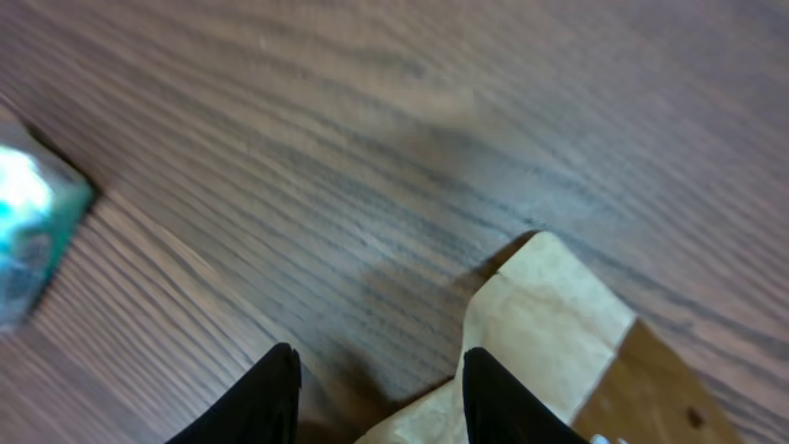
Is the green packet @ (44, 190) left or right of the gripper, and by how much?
12.8 cm to the left
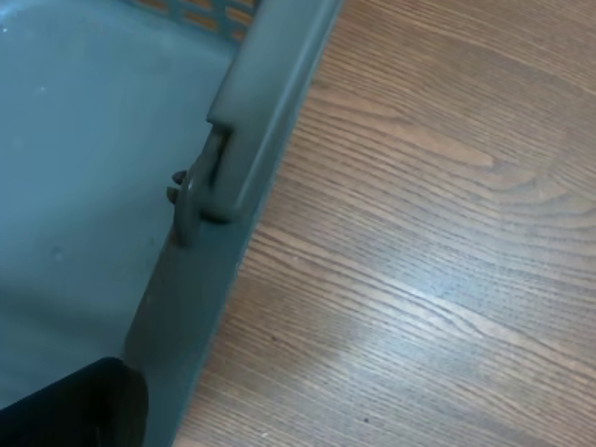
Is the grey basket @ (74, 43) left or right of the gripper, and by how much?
23.0 cm to the left
